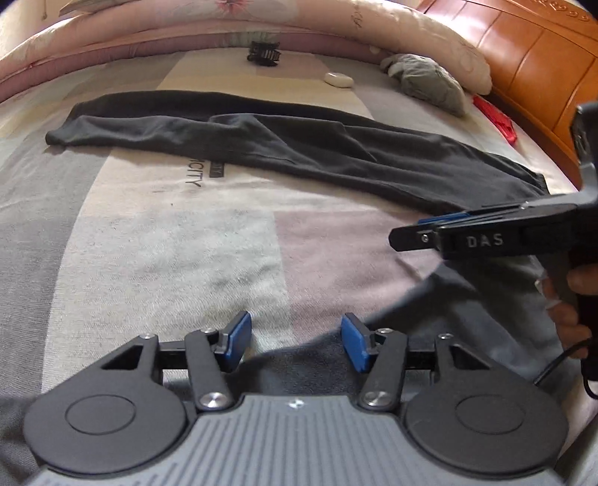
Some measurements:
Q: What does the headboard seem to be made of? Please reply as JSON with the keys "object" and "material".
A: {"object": "headboard", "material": "wood"}
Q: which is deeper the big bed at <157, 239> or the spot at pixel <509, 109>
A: It would be the spot at pixel <509, 109>.
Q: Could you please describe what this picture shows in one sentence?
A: A gripper with blue-tipped jaws is held over a bed with a patchwork-patterned sheet, where dark grey clothing is spread out, with a few small items further back and another handheld gripper marked "DAS" at the right.
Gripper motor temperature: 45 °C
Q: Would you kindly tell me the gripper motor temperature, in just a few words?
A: It is 45 °C.
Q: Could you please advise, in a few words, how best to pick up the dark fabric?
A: Pinch an edge and lift gently.
